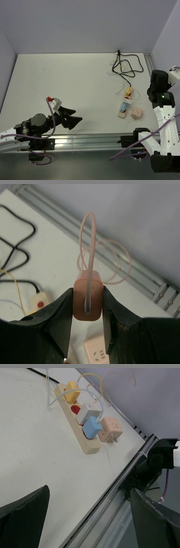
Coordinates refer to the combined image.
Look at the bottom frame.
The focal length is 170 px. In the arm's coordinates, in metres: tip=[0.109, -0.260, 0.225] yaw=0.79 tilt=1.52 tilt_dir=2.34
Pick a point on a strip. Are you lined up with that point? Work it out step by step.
Strip: at (88, 446)
Where the gripper would land if it went straight down: (29, 542)
Error right in the image ≈ 0.087 m
Error up in the image ≈ 0.253 m
Image right, in the arm's axes = (cos(yaw), sin(yaw)) = (cos(0.79), sin(0.79)) = (0.704, 0.710)
Image up, in the arm's axes = (-sin(yaw), cos(yaw)) = (-0.710, 0.704)
Move = error right × image right + error up × image up = 0.087 × (0.704, 0.710) + 0.253 × (-0.710, 0.704) = (-0.118, 0.240) m
New position = tip + move = (0.109, -0.260) + (-0.118, 0.240) = (-0.009, -0.020) m
Distance to move = √((-0.118)² + 0.240²) = 0.267 m
Lined up (within 0.02 m)? 0.267 ≥ 0.02, so no
